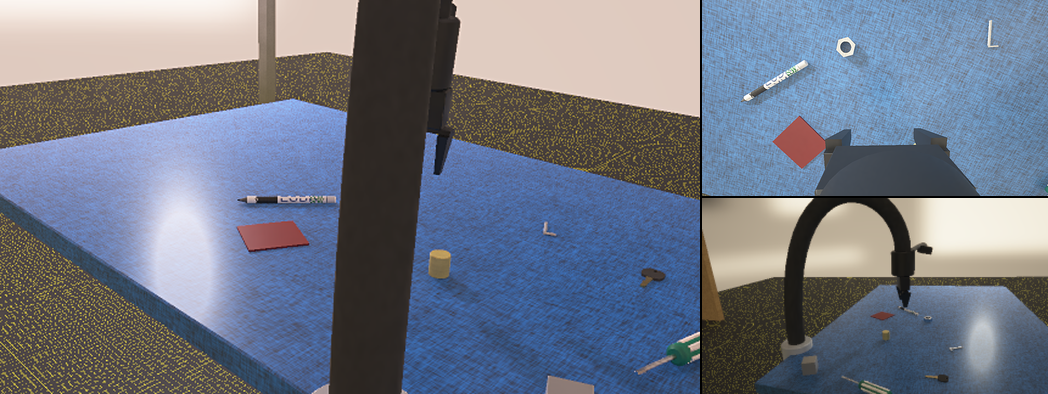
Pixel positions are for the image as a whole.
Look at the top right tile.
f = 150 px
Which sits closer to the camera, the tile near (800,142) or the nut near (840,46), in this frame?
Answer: the nut
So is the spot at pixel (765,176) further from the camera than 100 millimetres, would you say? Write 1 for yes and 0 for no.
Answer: 1
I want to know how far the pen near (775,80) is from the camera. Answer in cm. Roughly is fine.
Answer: 25 centimetres
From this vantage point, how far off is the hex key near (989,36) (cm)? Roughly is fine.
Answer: 23 centimetres
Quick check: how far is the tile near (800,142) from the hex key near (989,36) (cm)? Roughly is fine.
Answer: 35 centimetres
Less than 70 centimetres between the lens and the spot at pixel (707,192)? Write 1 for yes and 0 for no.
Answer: 1
